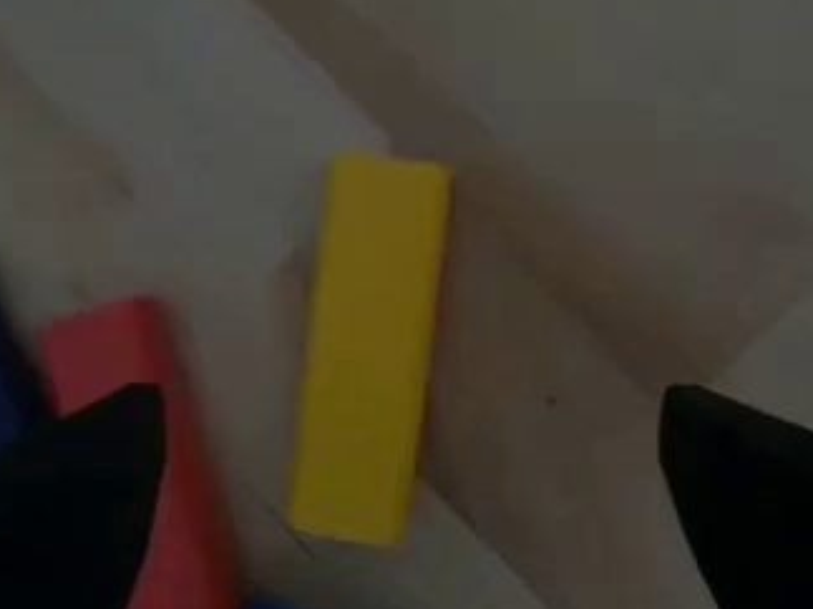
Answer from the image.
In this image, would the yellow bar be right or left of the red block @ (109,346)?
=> right
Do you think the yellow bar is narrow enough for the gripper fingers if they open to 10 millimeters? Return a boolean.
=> false
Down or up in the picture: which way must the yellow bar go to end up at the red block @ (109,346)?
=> down
